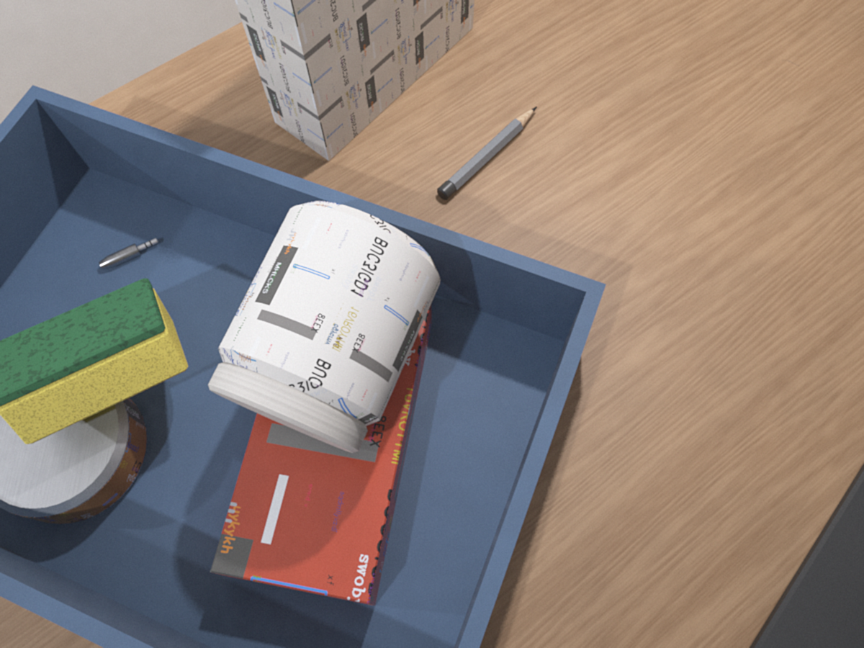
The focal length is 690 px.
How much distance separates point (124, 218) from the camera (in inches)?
19.09

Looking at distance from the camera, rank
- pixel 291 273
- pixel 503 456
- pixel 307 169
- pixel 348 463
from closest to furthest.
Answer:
pixel 291 273 < pixel 348 463 < pixel 503 456 < pixel 307 169

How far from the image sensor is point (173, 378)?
43.6 centimetres

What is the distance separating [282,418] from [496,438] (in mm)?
156

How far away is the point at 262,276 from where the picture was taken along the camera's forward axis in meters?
0.333

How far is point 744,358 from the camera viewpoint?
1.445 feet

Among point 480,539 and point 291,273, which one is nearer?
point 291,273

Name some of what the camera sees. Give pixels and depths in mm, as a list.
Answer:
- plug (124, 254): 464 mm
- can (73, 466): 379 mm

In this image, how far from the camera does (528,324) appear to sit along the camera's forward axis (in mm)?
442

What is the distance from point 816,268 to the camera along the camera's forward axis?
0.466m

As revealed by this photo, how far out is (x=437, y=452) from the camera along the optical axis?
415mm

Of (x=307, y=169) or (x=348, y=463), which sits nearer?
(x=348, y=463)

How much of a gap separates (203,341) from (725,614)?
1.148 ft

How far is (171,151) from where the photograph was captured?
16.81 inches

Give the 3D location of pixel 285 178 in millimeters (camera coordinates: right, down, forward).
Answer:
(-87, -87, 410)

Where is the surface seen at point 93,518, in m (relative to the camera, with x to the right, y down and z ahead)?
(-0.197, 0.114, 0.402)

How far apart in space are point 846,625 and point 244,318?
35.3cm

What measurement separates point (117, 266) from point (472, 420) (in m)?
0.263
